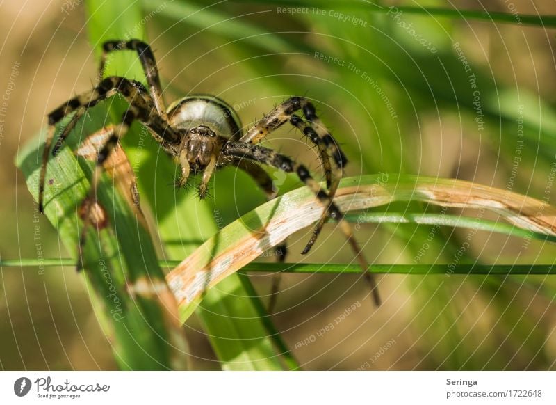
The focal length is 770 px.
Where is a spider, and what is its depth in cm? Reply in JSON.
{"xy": [205, 139], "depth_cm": 8.9}
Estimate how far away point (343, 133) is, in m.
0.09
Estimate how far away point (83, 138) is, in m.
0.08
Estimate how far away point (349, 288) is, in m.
0.10
